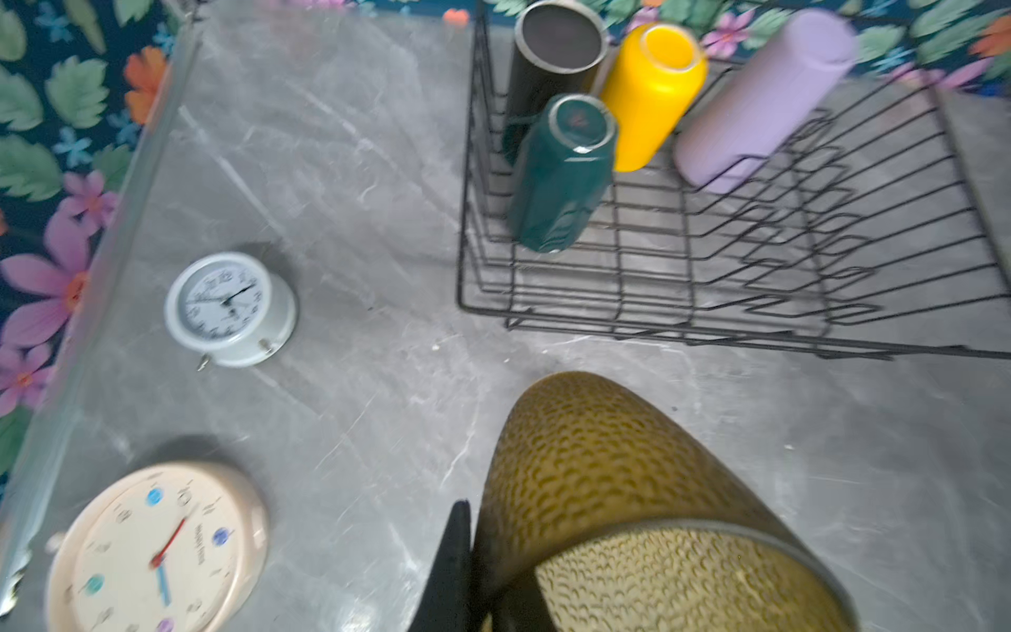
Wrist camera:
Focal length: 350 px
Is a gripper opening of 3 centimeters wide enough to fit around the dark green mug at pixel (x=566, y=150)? No.
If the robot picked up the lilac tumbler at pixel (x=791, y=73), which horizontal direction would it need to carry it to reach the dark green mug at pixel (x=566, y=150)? Left.
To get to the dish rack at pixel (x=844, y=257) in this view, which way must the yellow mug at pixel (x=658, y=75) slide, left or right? Right.
